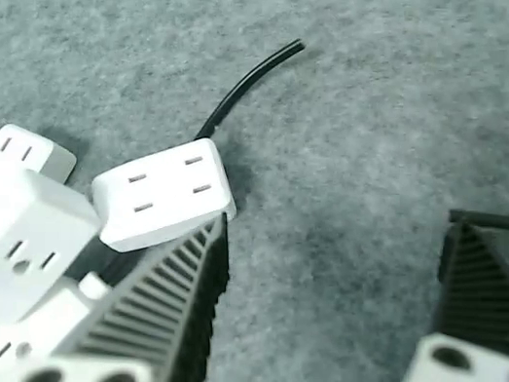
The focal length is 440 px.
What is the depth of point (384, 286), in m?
0.143
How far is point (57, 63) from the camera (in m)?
0.194
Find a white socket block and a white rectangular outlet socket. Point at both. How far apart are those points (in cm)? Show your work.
White socket block: pixel (153, 199), depth ≈ 14.1 cm
White rectangular outlet socket: pixel (17, 148), depth ≈ 15.9 cm
Offset across the image ≈ 5.6 cm
Depth offset = 15.9 - 14.1 = 1.8 cm
Total distance = √(offset across the image² + depth offset²) = √(5.6² + 1.8²) = 5.9 cm
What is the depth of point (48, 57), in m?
0.196
